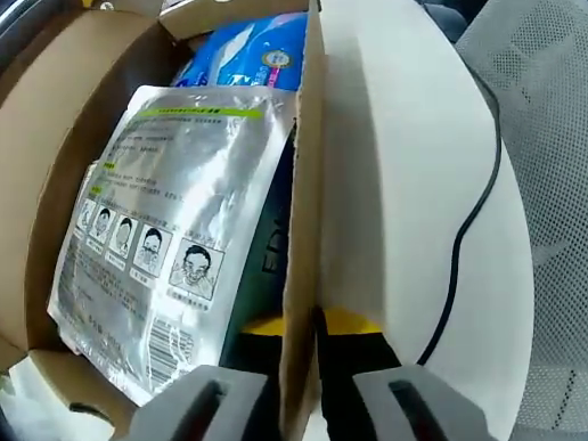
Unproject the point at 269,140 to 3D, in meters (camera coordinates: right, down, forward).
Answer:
(-0.010, -0.033, 0.097)

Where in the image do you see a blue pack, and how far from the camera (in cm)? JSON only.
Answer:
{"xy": [252, 52], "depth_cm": 11.9}

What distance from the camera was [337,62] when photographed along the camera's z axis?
0.184 m

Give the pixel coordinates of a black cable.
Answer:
(474, 212)

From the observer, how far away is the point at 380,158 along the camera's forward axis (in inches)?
5.71

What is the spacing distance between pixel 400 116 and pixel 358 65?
71mm

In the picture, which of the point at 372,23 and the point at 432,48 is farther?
the point at 372,23

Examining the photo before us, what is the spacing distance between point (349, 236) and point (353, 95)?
0.113m

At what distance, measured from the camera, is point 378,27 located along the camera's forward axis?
197mm

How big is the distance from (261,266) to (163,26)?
0.232m

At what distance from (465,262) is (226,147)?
0.142m

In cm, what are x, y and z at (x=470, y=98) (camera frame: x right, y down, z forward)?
(15.1, -10.2, 14.6)

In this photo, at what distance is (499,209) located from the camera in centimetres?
11.6

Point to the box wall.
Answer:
[303, 189]

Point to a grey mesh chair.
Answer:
(577,144)

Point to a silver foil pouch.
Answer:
(172, 223)

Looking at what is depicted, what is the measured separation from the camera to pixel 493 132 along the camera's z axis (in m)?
0.132

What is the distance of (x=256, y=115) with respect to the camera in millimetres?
100

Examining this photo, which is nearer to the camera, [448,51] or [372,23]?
[448,51]

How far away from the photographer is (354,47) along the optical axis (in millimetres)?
188

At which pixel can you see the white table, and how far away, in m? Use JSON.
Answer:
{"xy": [407, 133], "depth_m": 0.147}

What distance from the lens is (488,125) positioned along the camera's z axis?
135mm

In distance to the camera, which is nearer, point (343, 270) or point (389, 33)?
point (343, 270)
